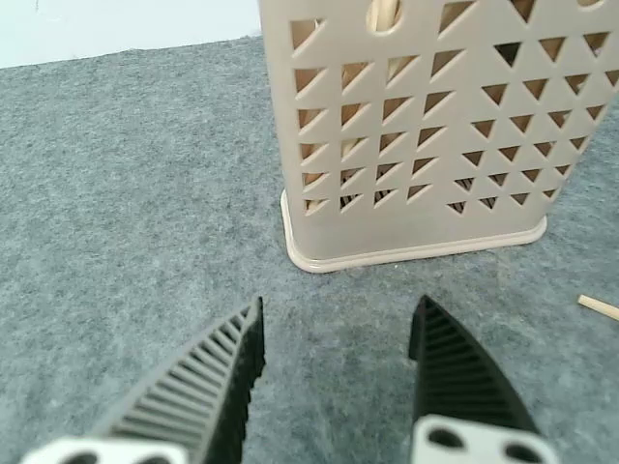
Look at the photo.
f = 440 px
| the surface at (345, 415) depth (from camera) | 177 mm |
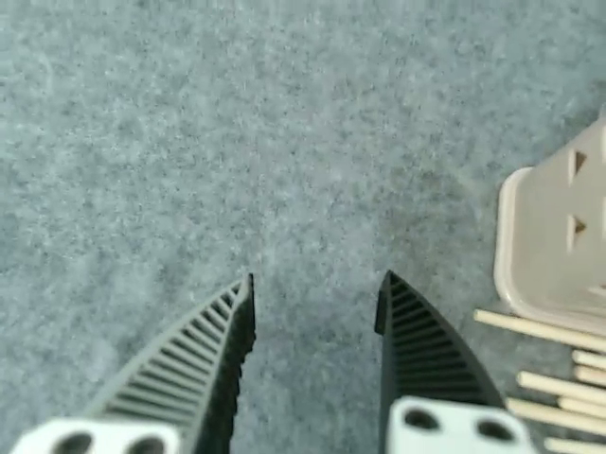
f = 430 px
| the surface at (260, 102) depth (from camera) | 197 mm |
